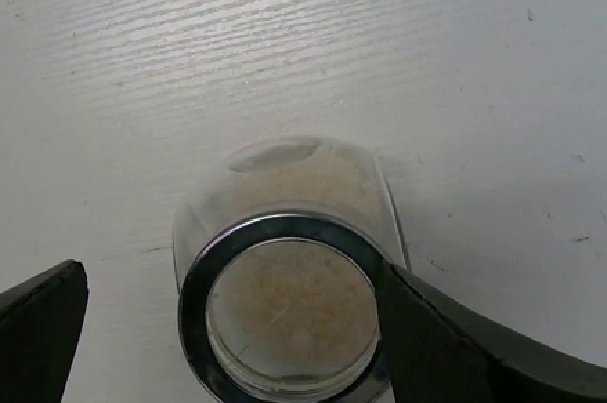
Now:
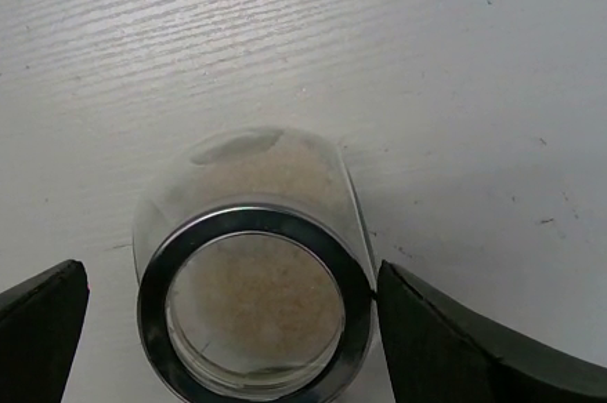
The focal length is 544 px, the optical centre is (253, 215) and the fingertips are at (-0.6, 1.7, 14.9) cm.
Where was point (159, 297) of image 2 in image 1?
[200, 300]
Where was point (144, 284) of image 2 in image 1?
[186, 287]
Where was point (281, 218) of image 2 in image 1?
[321, 225]
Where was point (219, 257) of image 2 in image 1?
[251, 264]
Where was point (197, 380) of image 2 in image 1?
[233, 383]
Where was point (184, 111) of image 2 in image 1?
[223, 118]
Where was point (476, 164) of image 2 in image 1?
[512, 180]
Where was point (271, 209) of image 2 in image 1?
[311, 216]
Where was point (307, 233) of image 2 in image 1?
[347, 241]
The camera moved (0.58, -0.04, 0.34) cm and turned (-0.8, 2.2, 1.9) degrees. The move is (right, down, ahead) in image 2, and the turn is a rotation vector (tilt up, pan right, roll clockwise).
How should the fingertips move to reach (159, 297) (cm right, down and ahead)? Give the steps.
Match in image 1: (200, 300)
Lens distortion: small
With the camera's turn undone = (200, 300) rotated by (0.8, -2.2, -1.9) degrees = (182, 295)
Shift in x = 182 - 159 = 23 px
Pixels from centre = 182 - 253 = -71 px
Depth = (focal length × move right - pixels from centre × move ahead) / shift = (544 × 0.58 - (-71) × 0.34) / 23 = (315.52 - (-24.14)) / 23 = 339.66 / 23 = 14.8 cm
Right of the camera = (x - centre x) × depth / focal length = (159 - 253) × 14.8 / 544 = -2.6 cm
Down from the camera = (y - centre y) × depth / focal length = (297 - 215) × 14.8 / 544 = 2.2 cm
Offset = (right, down, depth) - fingertips = (-2.6, 2.2, 14.8) - (-0.6, 1.7, 14.9) = (-2.0, 0.5, -0.1) cm
Would closing now pinch that exact spot? yes
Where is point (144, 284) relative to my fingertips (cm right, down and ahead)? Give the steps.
Match in image 1: (186, 287)
Lens distortion: small
With the camera's turn undone = (186, 287) rotated by (0.8, -2.2, -1.9) degrees = (167, 282)
Shift in x = 167 - 144 = 23 px
Pixels from centre = 167 - 253 = -86 px
Depth = (focal length × move right - pixels from centre × move ahead) / shift = (544 × 0.58 - (-86) × 0.34) / 23 = (315.52 - (-29.24)) / 23 = 344.76 / 23 = 15.0 cm
Right of the camera = (x - centre x) × depth / focal length = (144 - 253) × 15.0 / 544 = -3.0 cm
Down from the camera = (y - centre y) × depth / focal length = (284 - 215) × 15.0 / 544 = 1.9 cm
Offset = (right, down, depth) - fingertips = (-3.0, 1.9, 15.0) - (-0.6, 1.7, 14.9) = (-2.4, 0.2, 0.1) cm
Would closing now pinch that exact spot? maybe
